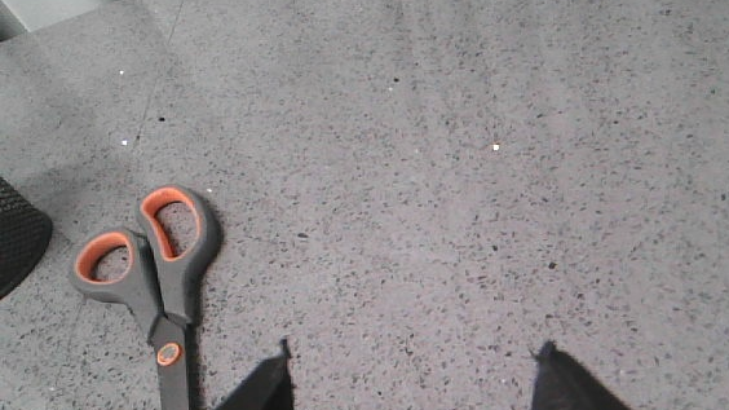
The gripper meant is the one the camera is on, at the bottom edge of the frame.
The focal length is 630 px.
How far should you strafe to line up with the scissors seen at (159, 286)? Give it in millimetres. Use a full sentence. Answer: Lining my fingers up with the scissors seen at (159, 286) takes a sideways move of 127 millimetres left.
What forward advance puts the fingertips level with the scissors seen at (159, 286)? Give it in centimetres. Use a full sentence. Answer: The forward offset of the scissors seen at (159, 286) from the gripper's fingertips along the approach axis is 19.0 centimetres.
